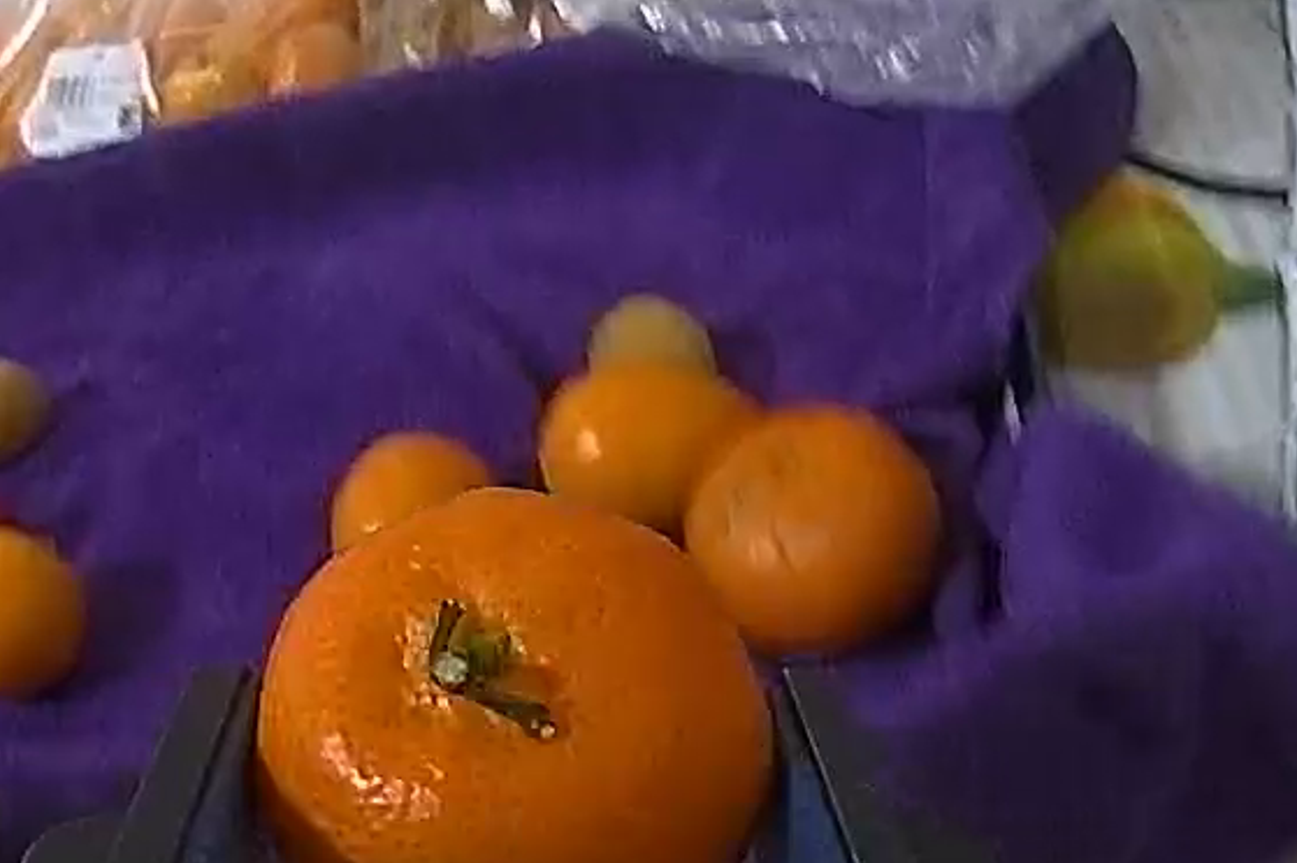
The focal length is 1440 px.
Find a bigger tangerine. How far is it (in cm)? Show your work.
Pixel: (516, 713)
Opposite edges: (285, 612), (736, 862)
Apparent size = sqrt((736 - 285)**2 + (862 - 612)**2) = 516 px
Real size ~ 3.9 cm
Depth = focal length * real size / apparent size = 1440 * 3.9 / 516 = 10.9 cm
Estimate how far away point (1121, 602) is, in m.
0.176
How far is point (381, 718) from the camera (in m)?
0.100
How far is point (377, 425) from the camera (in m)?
0.311
